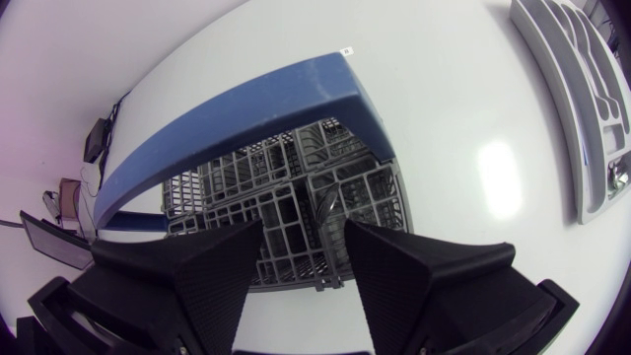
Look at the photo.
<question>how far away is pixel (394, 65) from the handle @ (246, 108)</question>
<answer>11 inches</answer>
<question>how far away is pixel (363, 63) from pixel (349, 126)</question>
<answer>10 inches</answer>
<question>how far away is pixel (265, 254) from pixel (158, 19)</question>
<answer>23 inches</answer>
